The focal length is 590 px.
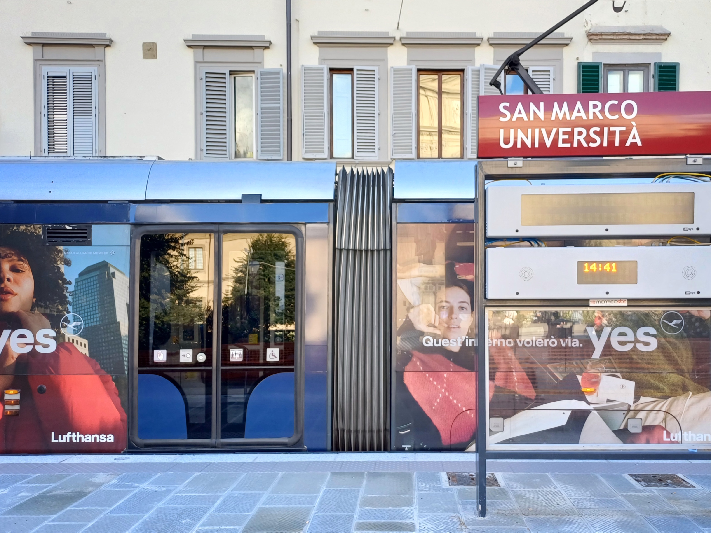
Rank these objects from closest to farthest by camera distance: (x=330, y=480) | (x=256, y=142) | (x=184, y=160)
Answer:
1. (x=330, y=480)
2. (x=184, y=160)
3. (x=256, y=142)

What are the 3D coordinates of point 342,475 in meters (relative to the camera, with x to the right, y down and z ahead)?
(-0.12, 1.94, 5.52)

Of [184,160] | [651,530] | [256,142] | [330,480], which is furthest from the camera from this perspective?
[256,142]

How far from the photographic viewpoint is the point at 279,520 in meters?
4.57

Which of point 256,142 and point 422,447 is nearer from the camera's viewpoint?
point 422,447

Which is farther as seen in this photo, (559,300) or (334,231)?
(334,231)

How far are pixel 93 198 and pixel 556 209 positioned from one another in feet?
15.2

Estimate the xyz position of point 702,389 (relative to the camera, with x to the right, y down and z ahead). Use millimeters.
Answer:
(2903, 1030, 4962)

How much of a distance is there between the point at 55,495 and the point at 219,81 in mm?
8009

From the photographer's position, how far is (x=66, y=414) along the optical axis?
616cm

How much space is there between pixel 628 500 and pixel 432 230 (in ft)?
9.87

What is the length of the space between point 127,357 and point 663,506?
5140mm

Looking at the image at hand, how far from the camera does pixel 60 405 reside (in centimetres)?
615

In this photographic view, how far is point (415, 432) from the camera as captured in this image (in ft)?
20.0

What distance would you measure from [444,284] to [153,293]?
303 cm

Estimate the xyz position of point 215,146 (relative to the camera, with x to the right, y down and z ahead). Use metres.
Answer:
(-2.60, -2.25, 11.09)

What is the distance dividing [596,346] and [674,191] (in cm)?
150

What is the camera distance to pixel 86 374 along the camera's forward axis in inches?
243

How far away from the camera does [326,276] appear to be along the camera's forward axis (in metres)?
6.19

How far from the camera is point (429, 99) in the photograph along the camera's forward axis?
11153mm

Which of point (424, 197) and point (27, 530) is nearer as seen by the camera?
point (27, 530)

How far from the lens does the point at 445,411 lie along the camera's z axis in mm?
6088

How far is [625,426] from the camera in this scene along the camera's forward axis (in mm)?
5139
